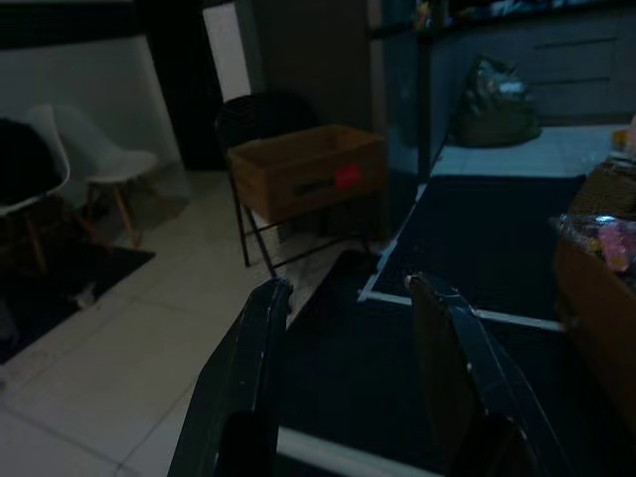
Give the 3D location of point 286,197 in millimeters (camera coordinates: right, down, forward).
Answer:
(-101, -115, 1195)

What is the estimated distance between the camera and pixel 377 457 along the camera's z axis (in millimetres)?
918

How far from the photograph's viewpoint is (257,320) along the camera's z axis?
0.09 m

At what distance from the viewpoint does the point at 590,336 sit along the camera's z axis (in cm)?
104.0

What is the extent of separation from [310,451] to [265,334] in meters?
1.01

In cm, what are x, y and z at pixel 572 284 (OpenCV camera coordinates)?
(68.9, 13.3, 110.3)

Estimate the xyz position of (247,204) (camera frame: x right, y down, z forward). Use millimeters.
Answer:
(-242, -106, 1343)

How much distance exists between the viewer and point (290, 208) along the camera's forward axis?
3.993 feet

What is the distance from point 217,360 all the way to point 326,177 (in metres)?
1.17

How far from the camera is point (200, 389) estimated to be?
0.07m

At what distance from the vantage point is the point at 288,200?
120.3cm

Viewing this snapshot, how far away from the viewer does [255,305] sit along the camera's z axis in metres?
0.09

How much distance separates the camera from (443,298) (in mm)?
90

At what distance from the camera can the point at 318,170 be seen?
1.20 m
